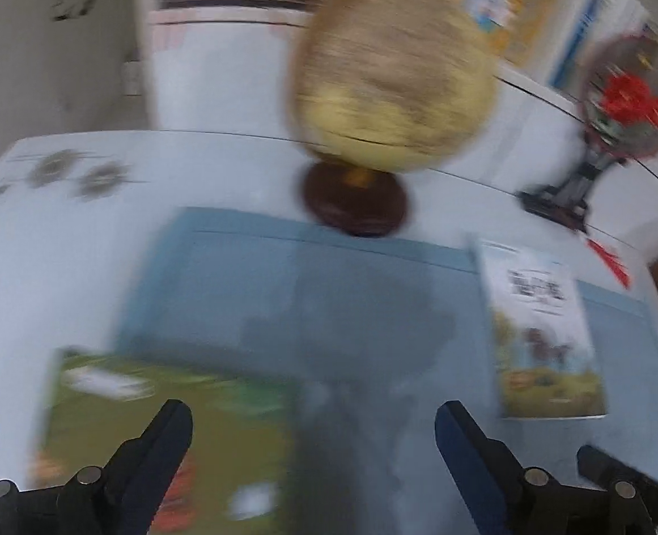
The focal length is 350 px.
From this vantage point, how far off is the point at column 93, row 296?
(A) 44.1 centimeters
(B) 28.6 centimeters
B
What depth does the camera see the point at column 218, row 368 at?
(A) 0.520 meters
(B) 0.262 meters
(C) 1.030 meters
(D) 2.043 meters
B
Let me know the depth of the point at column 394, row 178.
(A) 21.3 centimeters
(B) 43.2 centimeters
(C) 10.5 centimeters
B
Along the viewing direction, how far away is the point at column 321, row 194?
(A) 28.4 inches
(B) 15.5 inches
B
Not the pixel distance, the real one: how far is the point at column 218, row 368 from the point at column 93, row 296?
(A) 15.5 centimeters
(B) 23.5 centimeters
A
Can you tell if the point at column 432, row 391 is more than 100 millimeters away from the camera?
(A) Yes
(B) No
A
